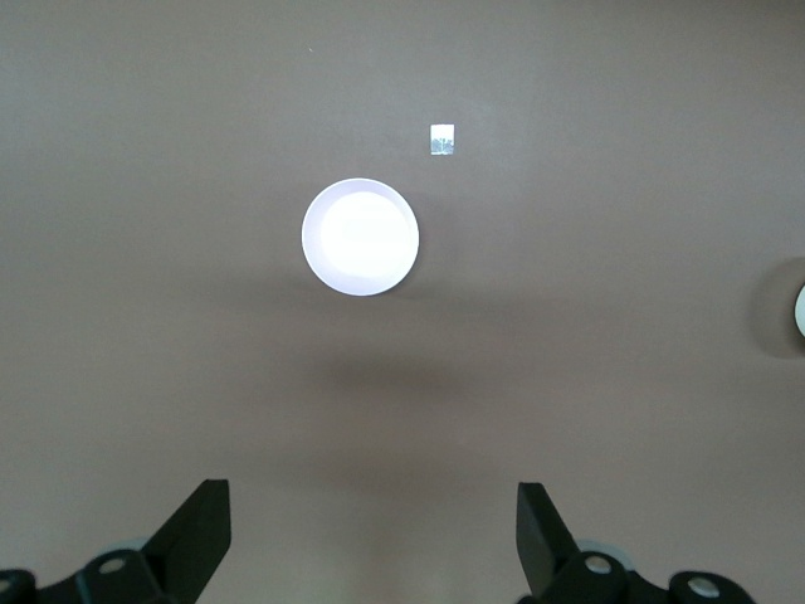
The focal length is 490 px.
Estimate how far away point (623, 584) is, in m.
0.098
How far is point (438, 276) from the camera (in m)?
0.560
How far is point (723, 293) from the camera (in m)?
0.557
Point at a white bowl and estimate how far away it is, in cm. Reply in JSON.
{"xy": [361, 237], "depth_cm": 54.7}
